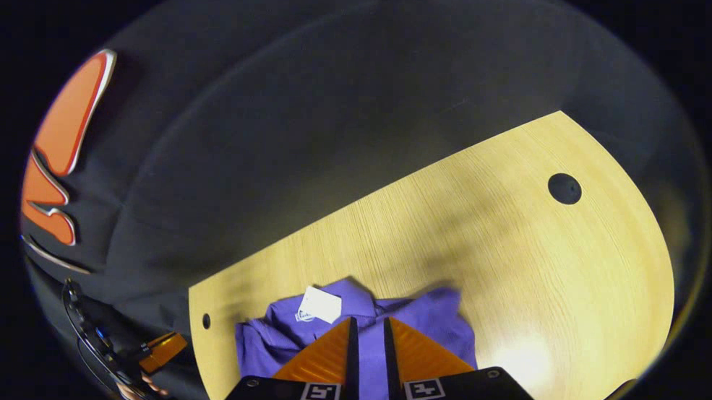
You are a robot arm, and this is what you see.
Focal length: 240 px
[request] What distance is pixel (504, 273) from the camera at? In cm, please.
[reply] 23.9
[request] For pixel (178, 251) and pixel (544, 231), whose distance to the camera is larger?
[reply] pixel (178, 251)
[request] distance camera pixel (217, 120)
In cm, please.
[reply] 15.1
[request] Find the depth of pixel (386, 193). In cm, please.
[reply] 39.8
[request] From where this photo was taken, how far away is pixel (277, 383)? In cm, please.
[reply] 5.6
